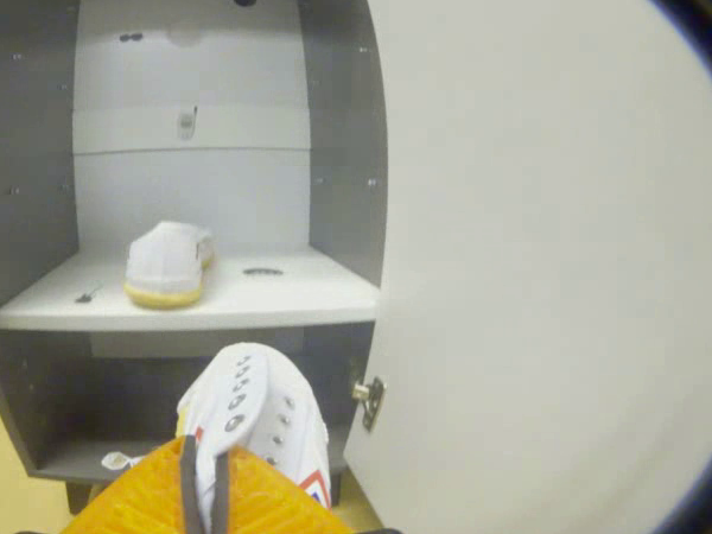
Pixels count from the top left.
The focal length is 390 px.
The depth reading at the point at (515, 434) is 19 cm.
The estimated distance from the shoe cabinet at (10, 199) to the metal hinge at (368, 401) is 39 cm.
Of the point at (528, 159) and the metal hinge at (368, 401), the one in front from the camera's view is the point at (528, 159).
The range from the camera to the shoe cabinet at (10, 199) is 24 cm.
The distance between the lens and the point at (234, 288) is 34 cm.
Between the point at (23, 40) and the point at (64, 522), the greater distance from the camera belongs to the point at (64, 522).
